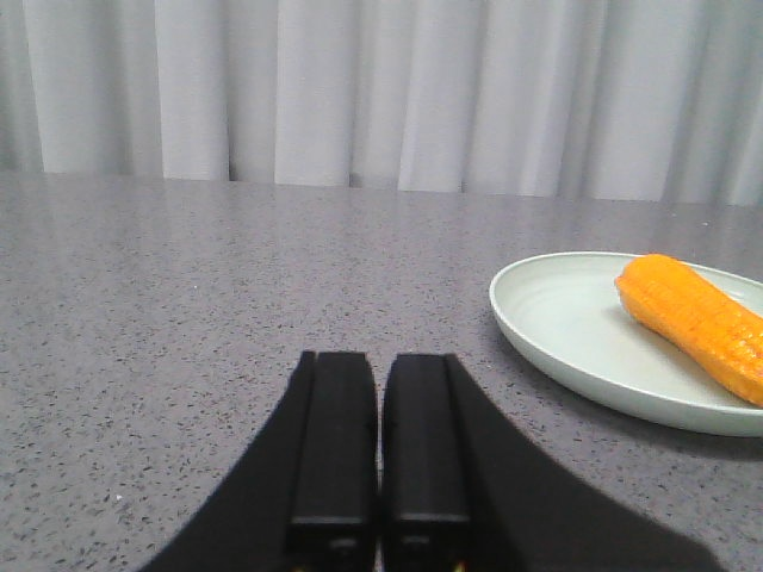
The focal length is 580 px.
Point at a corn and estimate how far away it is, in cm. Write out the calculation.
Location: (663, 292)
Opposite edges: (683, 350), (725, 294)
Span in pixels = √((725 - 683)² + (350 - 294)²) = 70 px
Actual span ≈ 3.7 cm
Depth = focal length × actual span / span in pixels = 580 × 3.7 / 70 = 30.7 cm
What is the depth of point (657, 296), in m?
0.332
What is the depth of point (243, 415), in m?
0.268
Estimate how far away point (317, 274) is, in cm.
43.6
